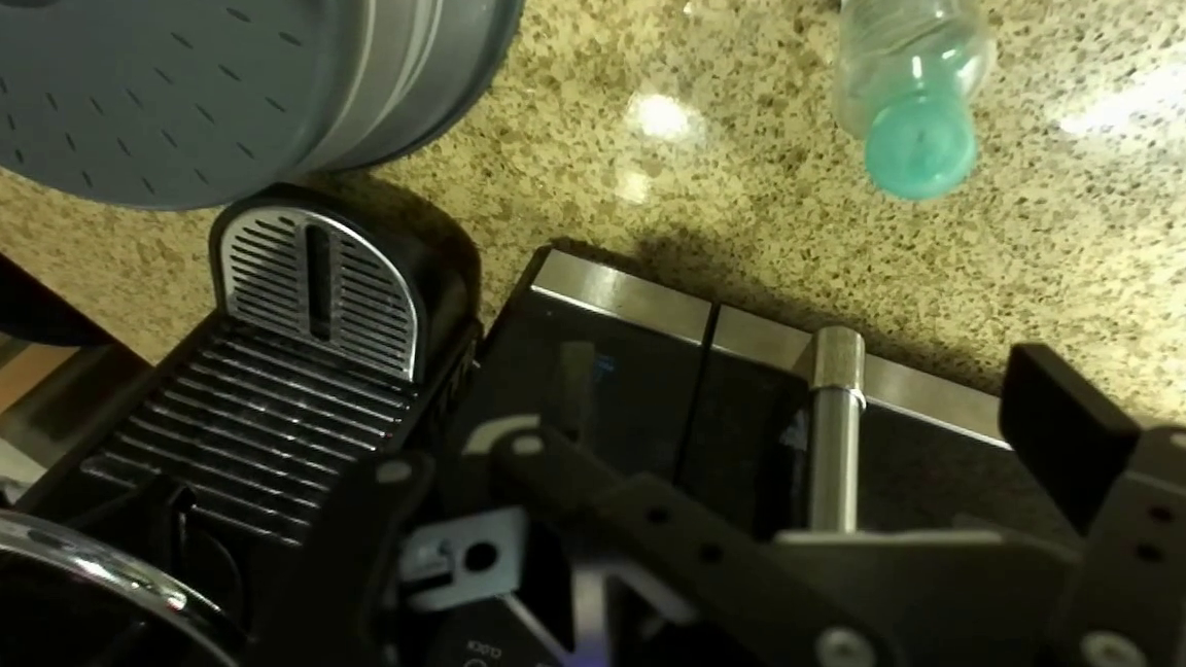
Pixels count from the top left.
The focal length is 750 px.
* **the green cap @ x=921, y=147 aperture needed:** 2.3 centimetres
